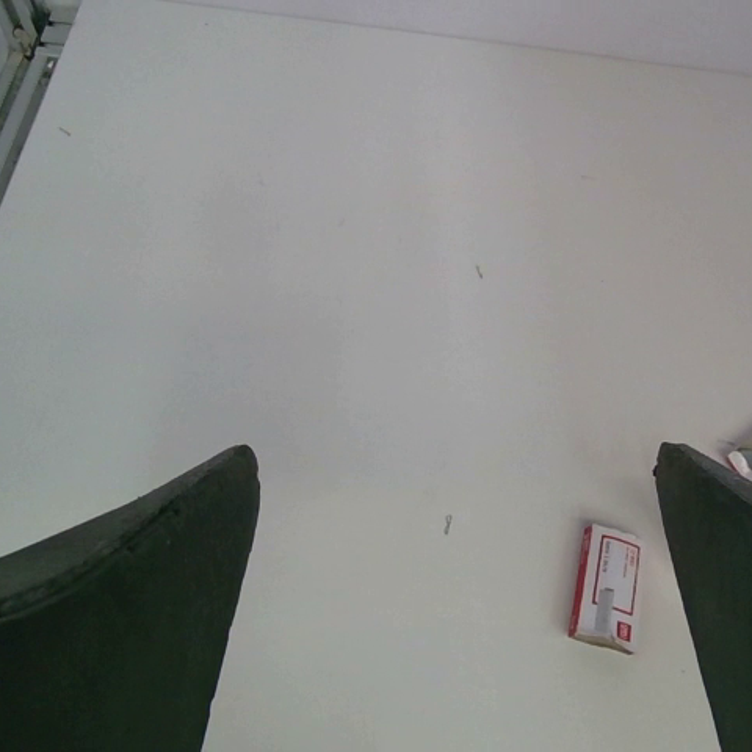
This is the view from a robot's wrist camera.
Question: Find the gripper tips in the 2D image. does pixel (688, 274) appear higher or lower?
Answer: higher

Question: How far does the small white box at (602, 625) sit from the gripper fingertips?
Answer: ~0.276 metres

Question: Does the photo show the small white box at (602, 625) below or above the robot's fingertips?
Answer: below

